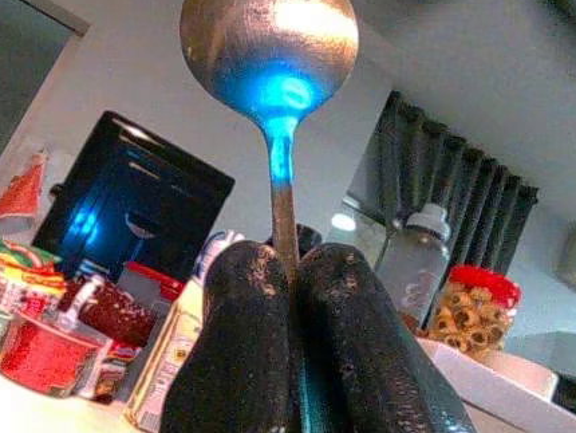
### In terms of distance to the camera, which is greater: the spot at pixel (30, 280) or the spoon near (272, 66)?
spot at pixel (30, 280)

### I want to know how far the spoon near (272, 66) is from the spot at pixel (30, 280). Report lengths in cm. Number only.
77.5

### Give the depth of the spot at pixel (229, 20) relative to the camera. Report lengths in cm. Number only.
12.6

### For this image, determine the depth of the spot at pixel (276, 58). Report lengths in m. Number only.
0.126

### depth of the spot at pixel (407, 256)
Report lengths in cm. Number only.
87.1

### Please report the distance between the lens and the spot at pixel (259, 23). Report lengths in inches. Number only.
4.9

